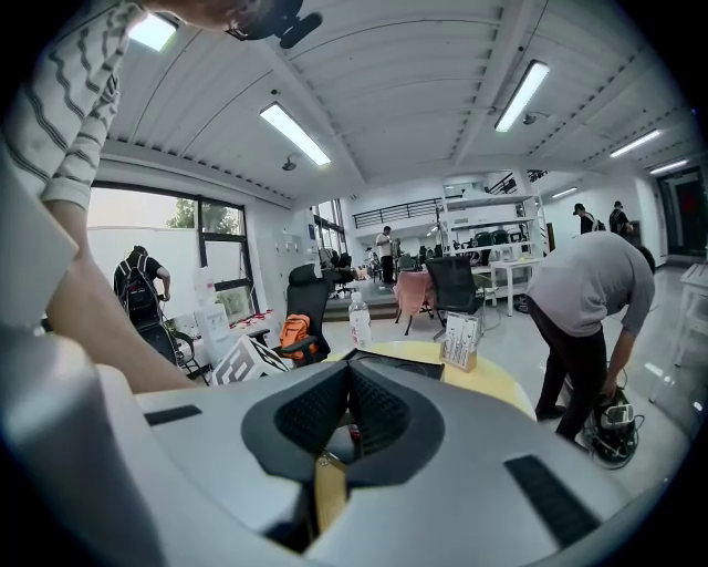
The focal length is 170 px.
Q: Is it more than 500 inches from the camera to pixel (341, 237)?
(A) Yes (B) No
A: (B) No
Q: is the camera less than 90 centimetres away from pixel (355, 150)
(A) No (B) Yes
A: (A) No
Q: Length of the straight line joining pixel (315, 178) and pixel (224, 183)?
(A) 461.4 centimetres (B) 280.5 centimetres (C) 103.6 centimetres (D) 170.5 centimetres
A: (D) 170.5 centimetres
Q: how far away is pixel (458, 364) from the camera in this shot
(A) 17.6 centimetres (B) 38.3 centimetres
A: (B) 38.3 centimetres
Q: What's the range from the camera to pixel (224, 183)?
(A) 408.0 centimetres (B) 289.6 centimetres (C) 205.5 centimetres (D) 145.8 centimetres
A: (C) 205.5 centimetres
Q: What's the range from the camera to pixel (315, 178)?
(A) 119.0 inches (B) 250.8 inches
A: (A) 119.0 inches
